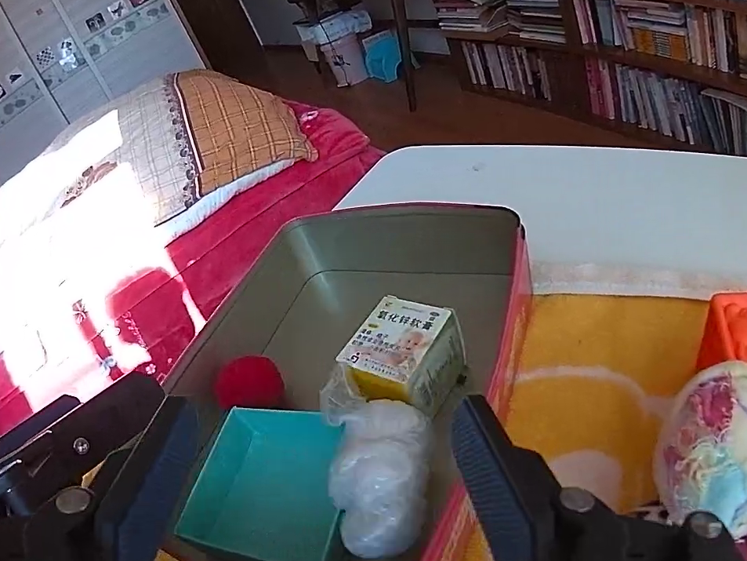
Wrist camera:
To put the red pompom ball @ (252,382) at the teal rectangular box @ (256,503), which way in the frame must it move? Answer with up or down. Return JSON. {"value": "down"}
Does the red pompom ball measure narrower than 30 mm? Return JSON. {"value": false}
